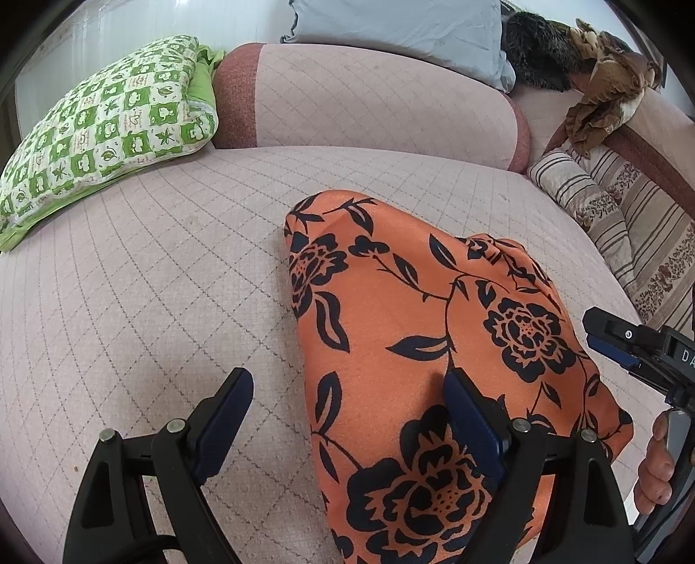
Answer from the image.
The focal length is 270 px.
Prompt: how far away is the quilted pink bed cover at pixel <152, 282> from the camera in this shot
Response: The picture puts the quilted pink bed cover at pixel <152, 282> at a depth of 0.199 m.

Prompt: What depth does the camera see the pink bolster at pixel <369, 100> at?
Response: The pink bolster at pixel <369, 100> sits 0.416 m from the camera.

Prompt: How far from the camera would you say the point at <568, 213> is?
Response: The point at <568, 213> lies at roughly 0.465 m from the camera.

Prompt: Which one is more in the foreground, the point at <473, 269> or the point at <322, 391>?
Response: Looking at the point at <473, 269> and the point at <322, 391>, the camera sits closer to the point at <322, 391>.

Prompt: I'd like the distance from the camera to the point at <496, 268>.
Response: The point at <496, 268> is at a depth of 0.204 m.

